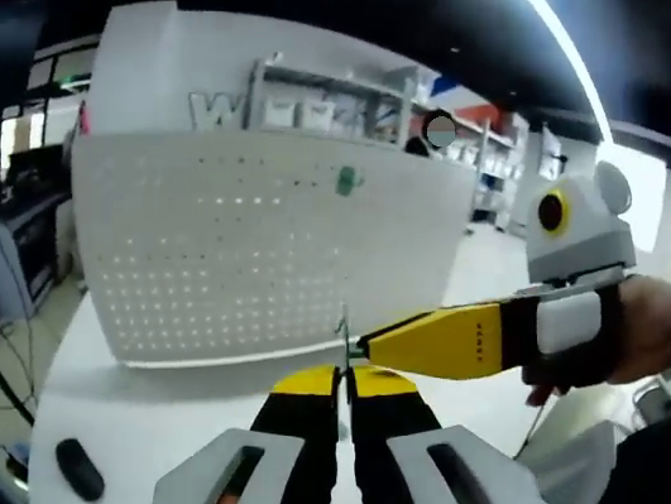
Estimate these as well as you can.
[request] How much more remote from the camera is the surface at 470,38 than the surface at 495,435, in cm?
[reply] 175
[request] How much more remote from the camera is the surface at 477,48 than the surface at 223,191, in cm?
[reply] 190
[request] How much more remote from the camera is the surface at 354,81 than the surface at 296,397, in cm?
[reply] 208
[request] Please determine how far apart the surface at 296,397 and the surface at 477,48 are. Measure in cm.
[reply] 370
